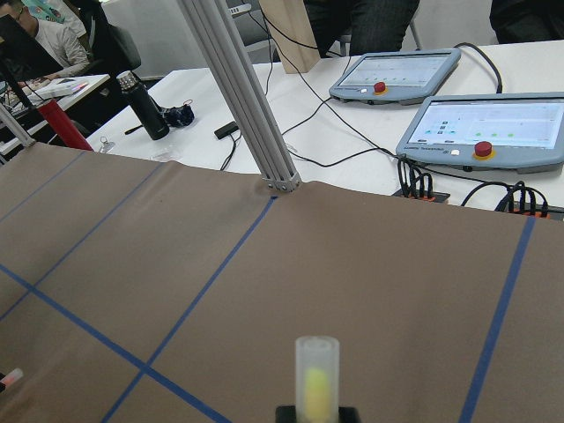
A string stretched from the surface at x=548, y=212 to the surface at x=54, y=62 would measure 86.3 inches.
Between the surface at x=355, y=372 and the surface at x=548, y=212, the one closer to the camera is the surface at x=355, y=372.
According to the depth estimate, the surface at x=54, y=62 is 78.8 inches from the camera.
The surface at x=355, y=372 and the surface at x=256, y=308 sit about 6.9 inches from each other.
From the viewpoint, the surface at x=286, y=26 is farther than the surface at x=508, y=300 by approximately 31.8 inches.
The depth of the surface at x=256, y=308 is 23.1 inches.
